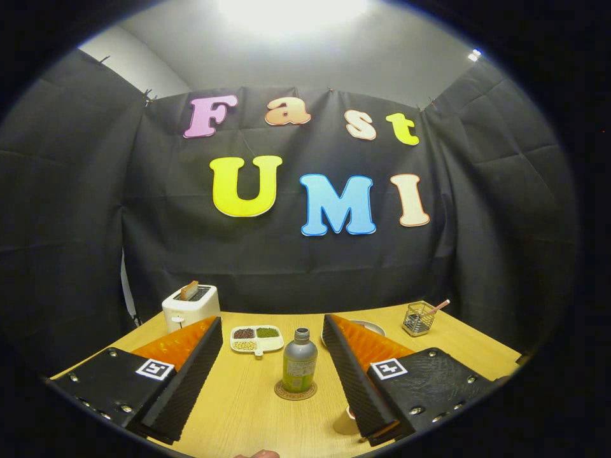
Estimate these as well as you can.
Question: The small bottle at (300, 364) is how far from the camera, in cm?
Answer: 28.4 cm.

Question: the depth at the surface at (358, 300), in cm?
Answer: 89.7 cm.

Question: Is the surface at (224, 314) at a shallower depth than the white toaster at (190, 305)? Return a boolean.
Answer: False

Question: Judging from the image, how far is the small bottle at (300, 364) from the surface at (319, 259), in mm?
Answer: 607 mm.

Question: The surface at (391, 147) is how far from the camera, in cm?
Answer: 97.2 cm.

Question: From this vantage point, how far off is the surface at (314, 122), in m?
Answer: 0.917 m.

